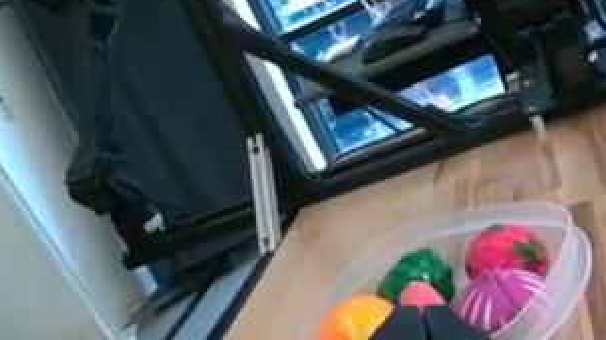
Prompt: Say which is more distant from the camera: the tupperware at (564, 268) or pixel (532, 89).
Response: pixel (532, 89)

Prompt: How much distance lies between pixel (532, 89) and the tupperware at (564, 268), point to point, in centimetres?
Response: Around 43.3 centimetres, point to point.

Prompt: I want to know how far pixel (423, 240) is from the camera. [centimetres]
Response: The depth is 47.4 centimetres.

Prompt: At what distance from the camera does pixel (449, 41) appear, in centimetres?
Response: Roughly 114.7 centimetres.

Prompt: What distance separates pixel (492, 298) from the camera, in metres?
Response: The depth is 0.357 metres.

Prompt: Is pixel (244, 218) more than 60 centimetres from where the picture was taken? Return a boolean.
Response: true

